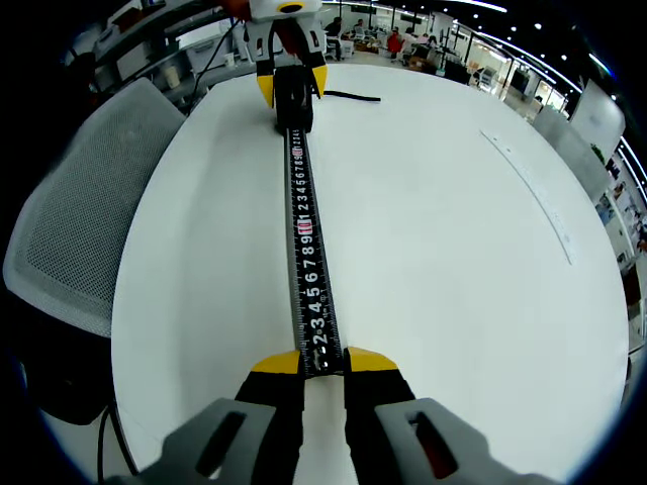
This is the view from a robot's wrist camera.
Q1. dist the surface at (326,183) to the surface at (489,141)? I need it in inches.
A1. Roughly 13.8 in.

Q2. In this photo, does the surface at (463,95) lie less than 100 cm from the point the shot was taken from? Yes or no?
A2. Yes

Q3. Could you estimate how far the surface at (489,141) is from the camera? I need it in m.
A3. It's 0.281 m away.

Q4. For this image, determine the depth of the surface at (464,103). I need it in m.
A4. The depth is 0.381 m.

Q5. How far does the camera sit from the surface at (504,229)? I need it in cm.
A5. About 18.2 cm.

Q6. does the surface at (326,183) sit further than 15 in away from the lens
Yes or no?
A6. No

